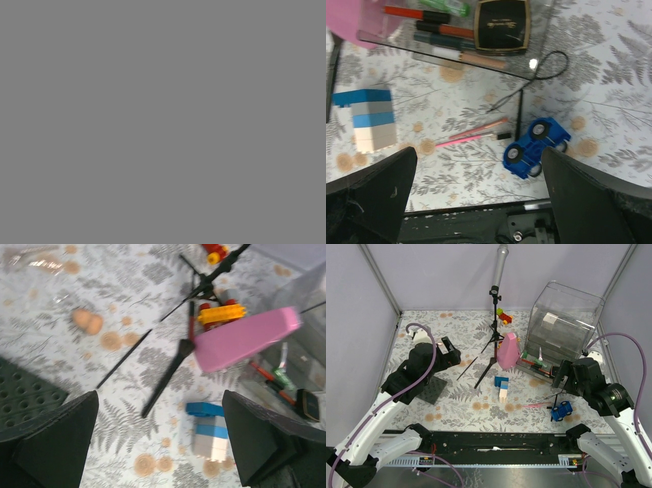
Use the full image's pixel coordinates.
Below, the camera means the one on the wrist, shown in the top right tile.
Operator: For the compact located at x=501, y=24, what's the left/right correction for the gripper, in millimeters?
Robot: Right: 26 millimeters
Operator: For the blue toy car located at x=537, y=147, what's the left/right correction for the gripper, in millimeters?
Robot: Right: 80 millimeters
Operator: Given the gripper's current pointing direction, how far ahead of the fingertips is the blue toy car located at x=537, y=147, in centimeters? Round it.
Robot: 9 centimeters
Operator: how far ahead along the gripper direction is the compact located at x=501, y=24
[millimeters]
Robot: 172 millimeters
